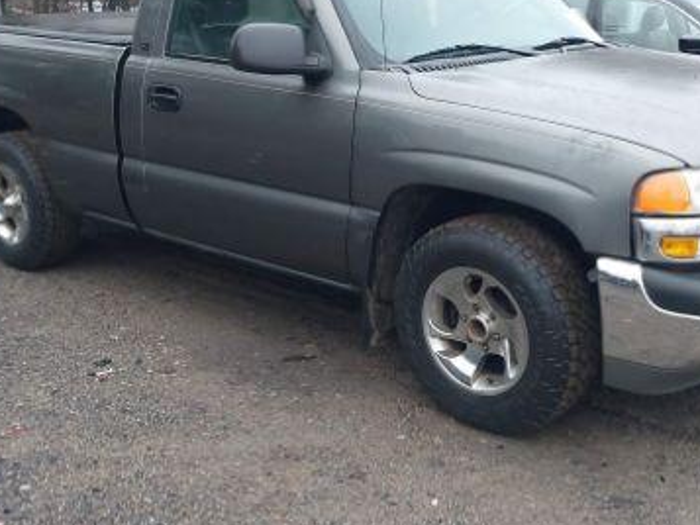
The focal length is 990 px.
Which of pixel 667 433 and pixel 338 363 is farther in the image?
pixel 338 363

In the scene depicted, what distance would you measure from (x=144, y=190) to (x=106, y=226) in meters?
0.60

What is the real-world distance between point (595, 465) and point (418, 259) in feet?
3.19

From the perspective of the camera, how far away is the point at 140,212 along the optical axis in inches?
191

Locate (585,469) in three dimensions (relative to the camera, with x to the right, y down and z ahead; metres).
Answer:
(0.83, 0.73, 3.51)

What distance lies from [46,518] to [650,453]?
6.84 feet

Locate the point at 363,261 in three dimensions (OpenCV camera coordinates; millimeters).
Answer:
(56, -5, 3936)

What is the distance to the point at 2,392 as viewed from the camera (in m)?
4.19

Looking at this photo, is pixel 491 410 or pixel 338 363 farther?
pixel 338 363

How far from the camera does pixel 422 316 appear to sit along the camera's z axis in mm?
3770

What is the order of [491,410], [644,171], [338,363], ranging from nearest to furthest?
[644,171] < [491,410] < [338,363]

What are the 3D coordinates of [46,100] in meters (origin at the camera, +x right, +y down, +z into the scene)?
(-1.56, -0.84, 5.16)

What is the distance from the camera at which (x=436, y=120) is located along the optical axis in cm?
356

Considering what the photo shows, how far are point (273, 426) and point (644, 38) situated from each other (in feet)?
16.7

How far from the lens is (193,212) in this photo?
15.0 feet

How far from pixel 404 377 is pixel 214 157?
1.27 meters

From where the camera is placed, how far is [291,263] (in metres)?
4.26

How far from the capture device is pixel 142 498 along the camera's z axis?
3395 mm

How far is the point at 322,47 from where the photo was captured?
393 cm

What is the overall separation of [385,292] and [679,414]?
126cm

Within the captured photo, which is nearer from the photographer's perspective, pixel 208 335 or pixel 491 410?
pixel 491 410

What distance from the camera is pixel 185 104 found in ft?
14.5

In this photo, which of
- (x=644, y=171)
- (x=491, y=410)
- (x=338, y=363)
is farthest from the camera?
(x=338, y=363)
